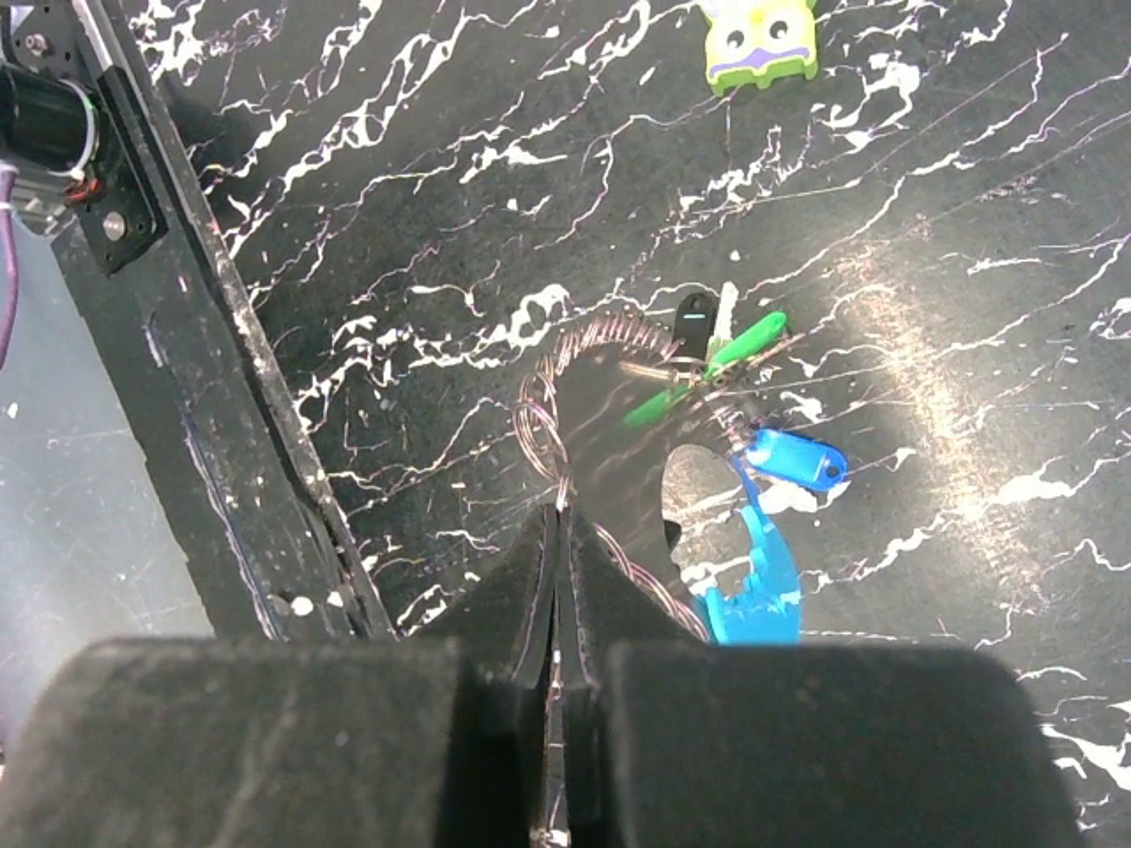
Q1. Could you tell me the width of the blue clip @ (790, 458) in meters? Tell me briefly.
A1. The estimated width of the blue clip @ (790, 458) is 0.021 metres.

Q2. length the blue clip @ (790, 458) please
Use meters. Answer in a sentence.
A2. The actual length of the blue clip @ (790, 458) is close to 0.047 metres.

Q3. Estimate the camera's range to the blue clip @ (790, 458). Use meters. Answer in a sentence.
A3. The camera's distance to the blue clip @ (790, 458) comes out to 0.323 metres.

